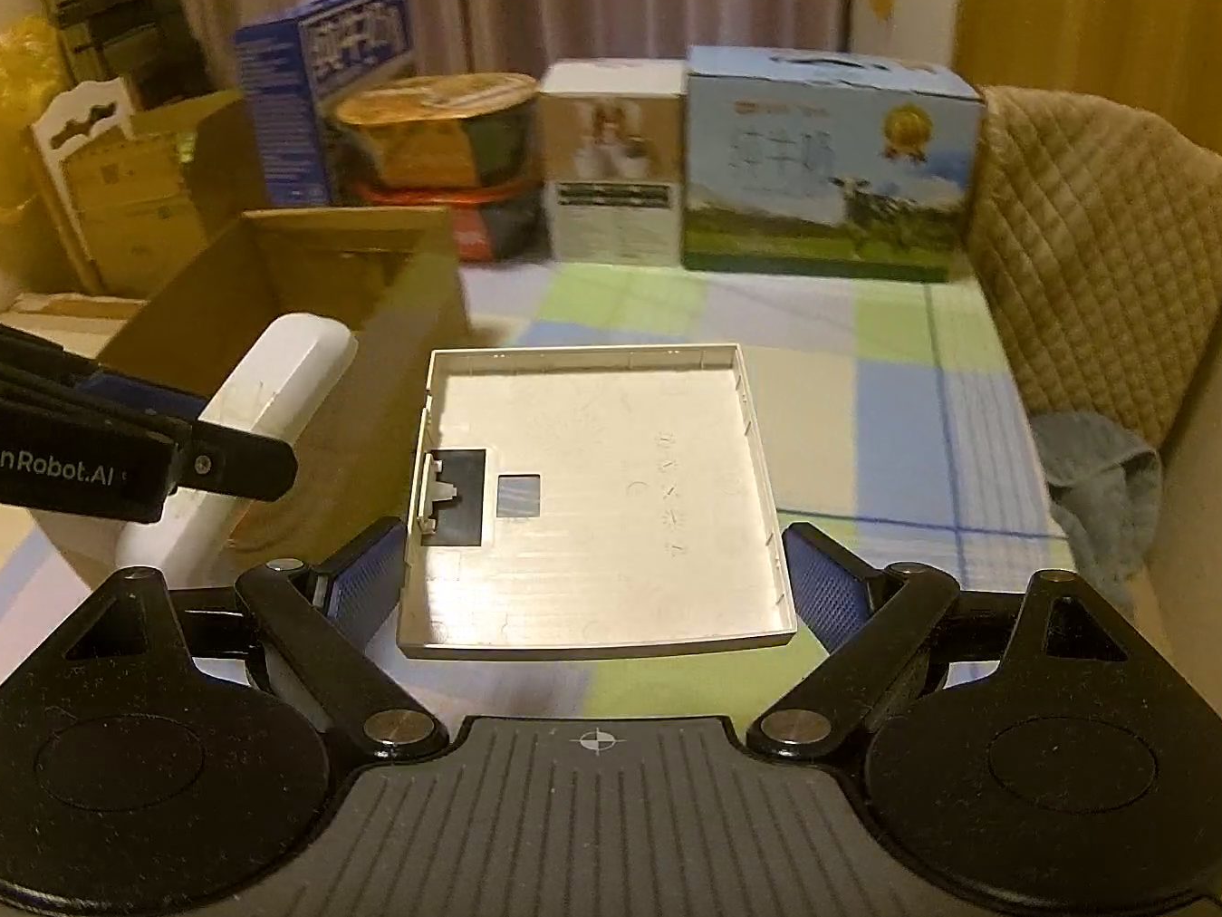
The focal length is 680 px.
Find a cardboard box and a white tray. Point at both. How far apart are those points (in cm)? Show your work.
Cardboard box: at (822, 160), depth: about 56.8 cm
White tray: at (650, 545), depth: about 14.2 cm
Difference in the image plane: about 29.6 cm
Depth difference = 56.8 - 14.2 = 42.6 cm
Distance = sqrt(difference in the image plane^2 + depth difference^2) = sqrt(29.6^2 + 42.6^2) = 51.9 cm
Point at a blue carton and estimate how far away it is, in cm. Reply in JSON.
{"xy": [303, 58], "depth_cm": 56.2}
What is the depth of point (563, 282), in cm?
66.2
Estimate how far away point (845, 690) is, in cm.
6.2
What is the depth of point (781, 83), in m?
0.529
